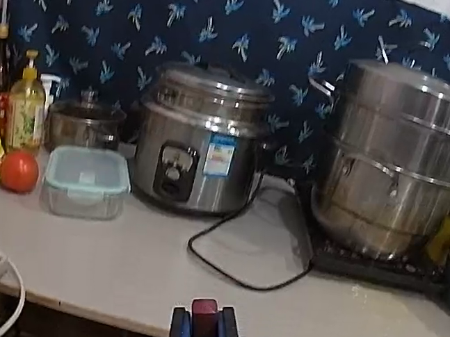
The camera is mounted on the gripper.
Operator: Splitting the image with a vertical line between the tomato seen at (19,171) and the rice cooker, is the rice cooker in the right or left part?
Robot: Right
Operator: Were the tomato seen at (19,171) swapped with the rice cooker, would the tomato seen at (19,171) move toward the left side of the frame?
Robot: No
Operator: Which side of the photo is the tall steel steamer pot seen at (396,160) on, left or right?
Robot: Right
